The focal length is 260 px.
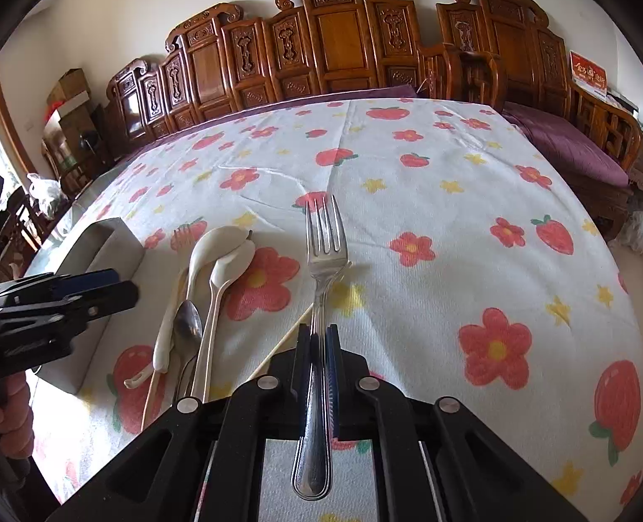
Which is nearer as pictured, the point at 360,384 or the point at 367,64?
the point at 360,384

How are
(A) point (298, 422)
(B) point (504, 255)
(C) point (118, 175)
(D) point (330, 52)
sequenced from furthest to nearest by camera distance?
(D) point (330, 52)
(C) point (118, 175)
(B) point (504, 255)
(A) point (298, 422)

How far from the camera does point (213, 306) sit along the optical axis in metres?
0.172

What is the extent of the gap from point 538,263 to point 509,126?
1.135ft

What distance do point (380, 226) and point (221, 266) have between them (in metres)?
0.131

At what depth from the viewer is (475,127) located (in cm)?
32.7

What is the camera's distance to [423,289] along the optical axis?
0.166m

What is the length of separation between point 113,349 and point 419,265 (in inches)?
11.12

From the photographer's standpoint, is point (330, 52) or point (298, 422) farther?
point (330, 52)

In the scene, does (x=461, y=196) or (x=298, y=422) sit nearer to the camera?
(x=298, y=422)

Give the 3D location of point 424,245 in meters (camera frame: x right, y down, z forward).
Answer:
(0.080, -0.012, 0.189)

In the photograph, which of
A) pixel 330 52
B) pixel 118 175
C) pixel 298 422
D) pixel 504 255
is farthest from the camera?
pixel 330 52

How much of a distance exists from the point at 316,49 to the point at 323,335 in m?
1.234

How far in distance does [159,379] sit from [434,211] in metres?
0.268

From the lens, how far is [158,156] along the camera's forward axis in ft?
1.788

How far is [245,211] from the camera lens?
264mm

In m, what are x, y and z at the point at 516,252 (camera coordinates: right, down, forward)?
(0.160, -0.008, 0.167)

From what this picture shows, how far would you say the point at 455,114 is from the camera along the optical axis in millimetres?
371

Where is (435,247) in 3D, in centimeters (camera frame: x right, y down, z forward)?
(8.9, -1.1, 18.7)

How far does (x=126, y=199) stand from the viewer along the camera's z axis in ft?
1.340

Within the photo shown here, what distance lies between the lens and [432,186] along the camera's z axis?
0.236 m

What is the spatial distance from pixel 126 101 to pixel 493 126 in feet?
6.649

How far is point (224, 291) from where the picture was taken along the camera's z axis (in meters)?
0.178
